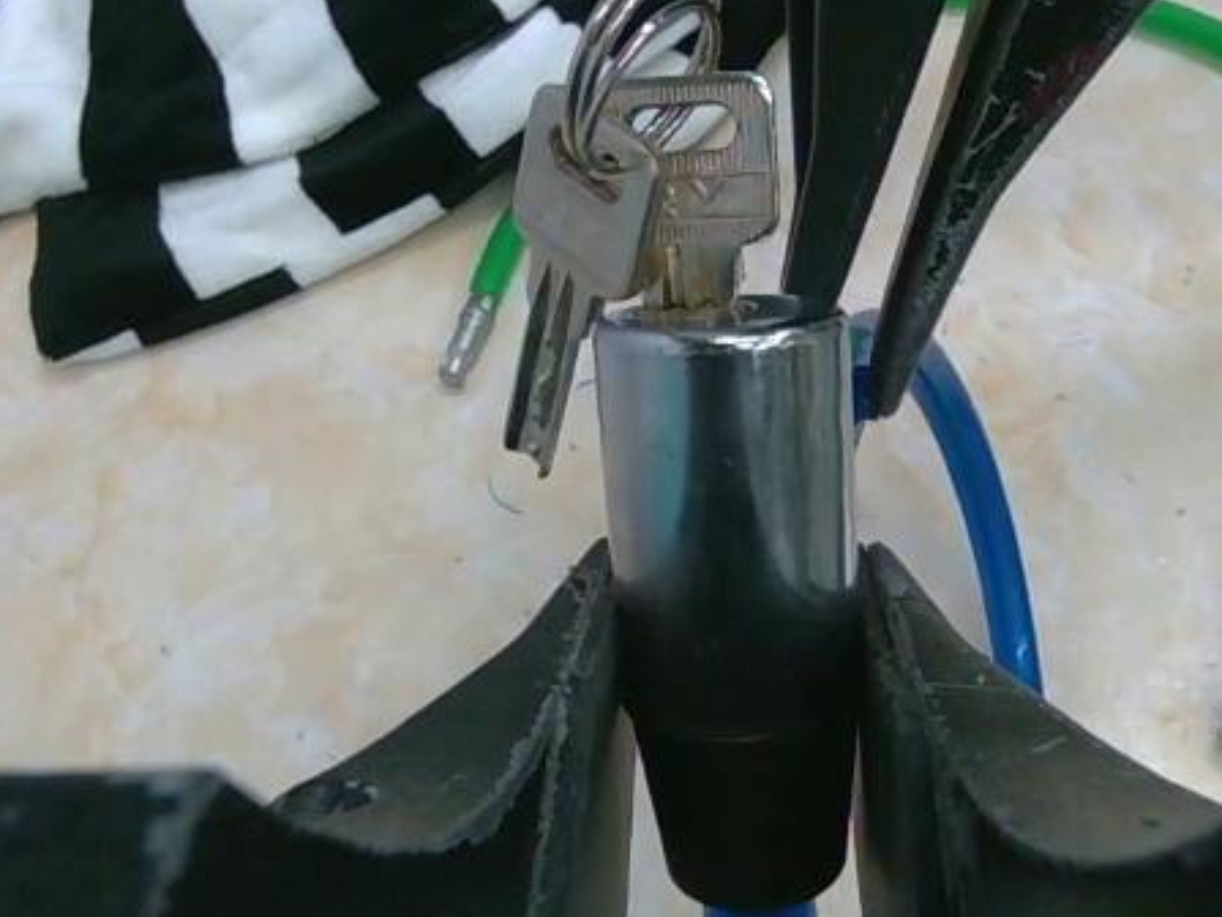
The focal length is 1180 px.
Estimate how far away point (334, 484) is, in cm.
37.4
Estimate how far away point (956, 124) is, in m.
0.144
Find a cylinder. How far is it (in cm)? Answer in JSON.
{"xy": [724, 397], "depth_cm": 10.2}
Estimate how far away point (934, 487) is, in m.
0.356
